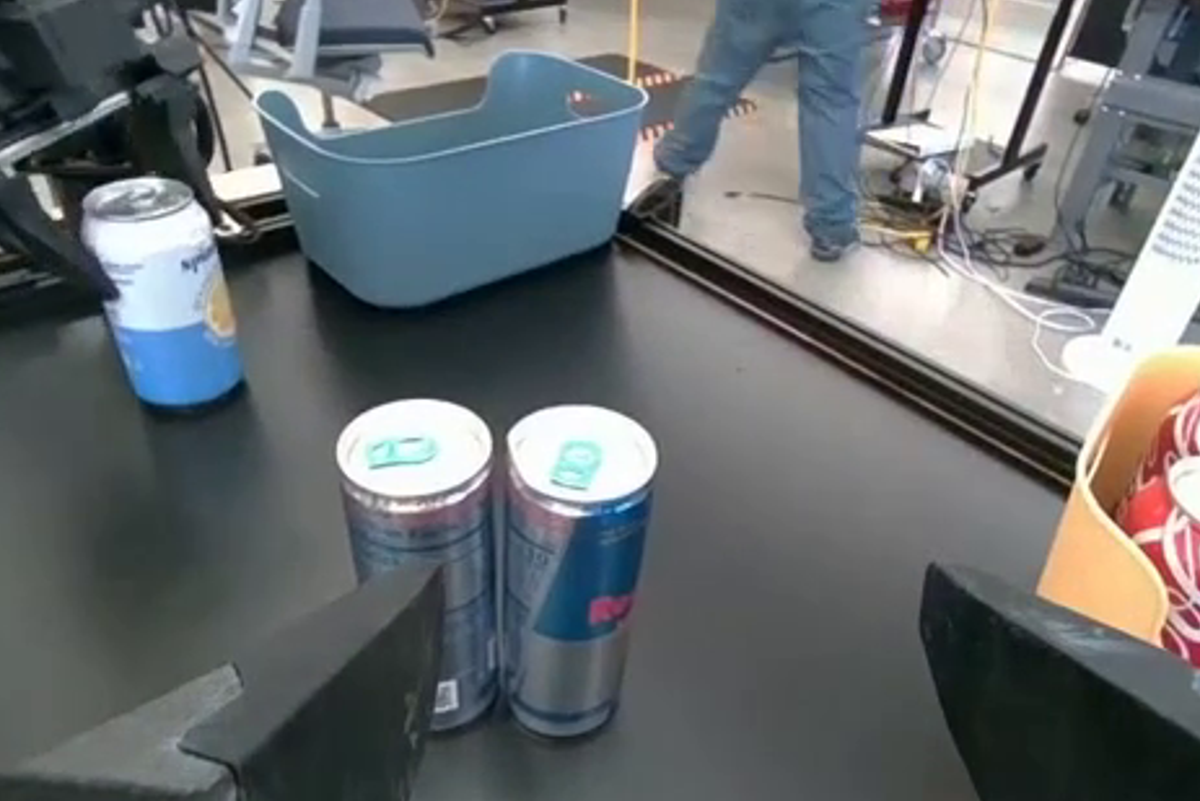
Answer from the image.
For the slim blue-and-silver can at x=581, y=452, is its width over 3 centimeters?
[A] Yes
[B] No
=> A
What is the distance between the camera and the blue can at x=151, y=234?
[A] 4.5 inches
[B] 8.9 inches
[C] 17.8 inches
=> C
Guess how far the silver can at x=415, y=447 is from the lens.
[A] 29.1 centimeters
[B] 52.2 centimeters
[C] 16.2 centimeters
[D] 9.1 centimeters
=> A
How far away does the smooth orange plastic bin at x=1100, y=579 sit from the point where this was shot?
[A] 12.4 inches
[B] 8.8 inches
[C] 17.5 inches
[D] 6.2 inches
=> A
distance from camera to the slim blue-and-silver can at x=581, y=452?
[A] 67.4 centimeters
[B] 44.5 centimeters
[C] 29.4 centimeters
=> C
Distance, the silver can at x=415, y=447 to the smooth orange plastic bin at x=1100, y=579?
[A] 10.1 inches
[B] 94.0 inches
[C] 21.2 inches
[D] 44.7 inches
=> A
